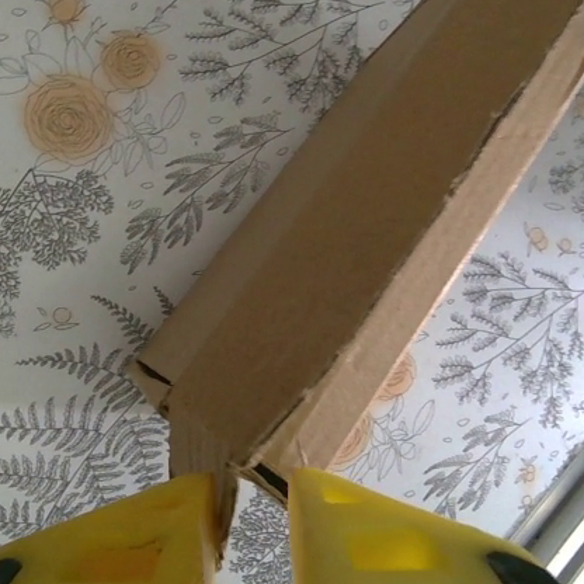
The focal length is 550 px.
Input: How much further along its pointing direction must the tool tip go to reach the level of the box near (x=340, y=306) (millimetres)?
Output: around 43 millimetres
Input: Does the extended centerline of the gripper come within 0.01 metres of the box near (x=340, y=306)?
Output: no
